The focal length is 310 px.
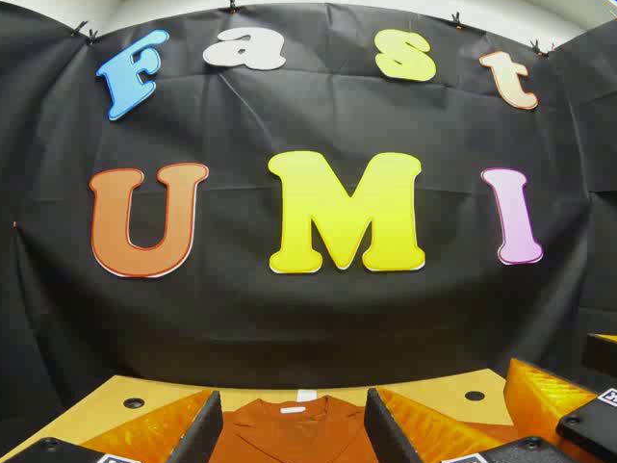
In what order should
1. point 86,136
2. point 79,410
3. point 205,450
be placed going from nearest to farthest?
point 205,450 → point 79,410 → point 86,136

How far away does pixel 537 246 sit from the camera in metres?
0.71

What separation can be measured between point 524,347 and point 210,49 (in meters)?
1.39

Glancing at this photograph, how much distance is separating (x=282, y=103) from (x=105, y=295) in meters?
0.71

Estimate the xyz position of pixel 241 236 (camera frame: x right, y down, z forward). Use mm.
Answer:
(-151, 10, 679)

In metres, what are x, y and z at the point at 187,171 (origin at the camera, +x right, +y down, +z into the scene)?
(-0.288, -0.170, 0.691)

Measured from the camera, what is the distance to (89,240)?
645 mm

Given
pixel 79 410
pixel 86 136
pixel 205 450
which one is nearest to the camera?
pixel 205 450

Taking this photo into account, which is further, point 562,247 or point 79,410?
point 562,247

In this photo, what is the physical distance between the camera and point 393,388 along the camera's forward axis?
26.32 inches

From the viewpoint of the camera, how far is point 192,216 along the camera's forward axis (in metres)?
0.68

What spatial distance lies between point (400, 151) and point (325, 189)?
227 millimetres

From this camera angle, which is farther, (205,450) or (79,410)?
(79,410)

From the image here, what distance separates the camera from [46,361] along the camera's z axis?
562mm

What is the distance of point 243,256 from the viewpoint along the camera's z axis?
2.205 feet

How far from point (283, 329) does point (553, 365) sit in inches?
36.63

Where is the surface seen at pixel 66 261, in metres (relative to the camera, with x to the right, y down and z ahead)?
(-0.631, 0.065, 0.623)

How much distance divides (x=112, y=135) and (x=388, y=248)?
805 millimetres

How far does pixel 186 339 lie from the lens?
2.165ft

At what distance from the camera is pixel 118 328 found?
648 mm

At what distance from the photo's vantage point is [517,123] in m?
0.78

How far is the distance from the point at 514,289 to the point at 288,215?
657mm
